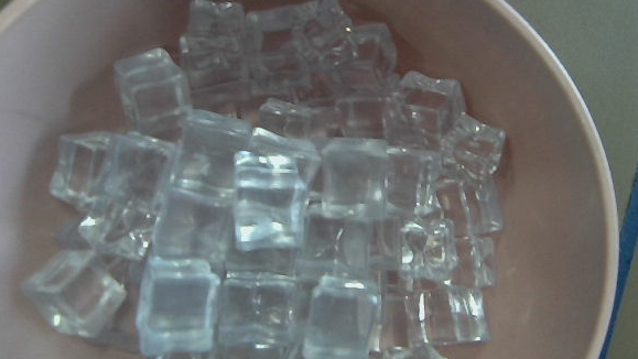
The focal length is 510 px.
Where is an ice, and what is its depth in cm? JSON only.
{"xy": [74, 291], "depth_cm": 17.9}
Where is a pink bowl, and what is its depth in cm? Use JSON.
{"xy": [114, 3], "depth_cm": 14.8}
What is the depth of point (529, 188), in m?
0.181
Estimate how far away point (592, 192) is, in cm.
15.2
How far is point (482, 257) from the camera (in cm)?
19.8
